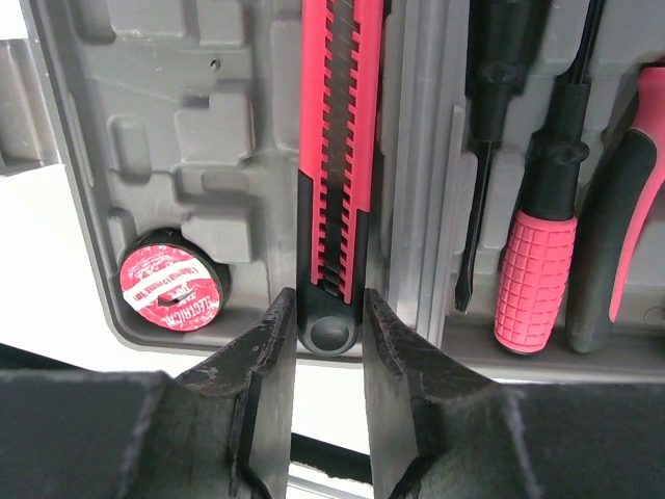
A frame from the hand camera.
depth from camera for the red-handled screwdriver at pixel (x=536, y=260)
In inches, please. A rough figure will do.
5 in
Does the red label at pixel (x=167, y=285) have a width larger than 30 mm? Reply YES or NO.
YES
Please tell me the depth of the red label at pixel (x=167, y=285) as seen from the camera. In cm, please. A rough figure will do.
17 cm
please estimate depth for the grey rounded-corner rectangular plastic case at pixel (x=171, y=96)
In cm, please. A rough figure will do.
14 cm
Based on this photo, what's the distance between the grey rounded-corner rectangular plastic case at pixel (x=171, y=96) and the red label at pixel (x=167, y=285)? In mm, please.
74 mm
